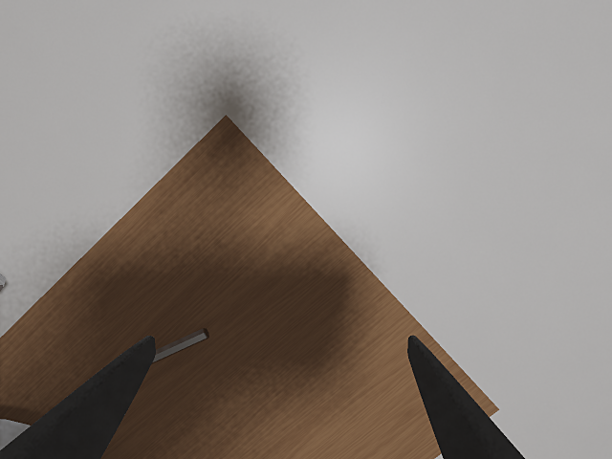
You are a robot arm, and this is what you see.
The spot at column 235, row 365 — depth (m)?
0.275 meters

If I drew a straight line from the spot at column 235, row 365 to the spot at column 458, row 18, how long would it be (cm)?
24.5 centimeters

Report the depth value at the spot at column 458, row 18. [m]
0.233 meters

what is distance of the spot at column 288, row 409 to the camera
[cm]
28.2 centimeters

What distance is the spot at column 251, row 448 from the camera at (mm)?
288 millimeters

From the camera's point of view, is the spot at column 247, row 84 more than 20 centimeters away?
yes

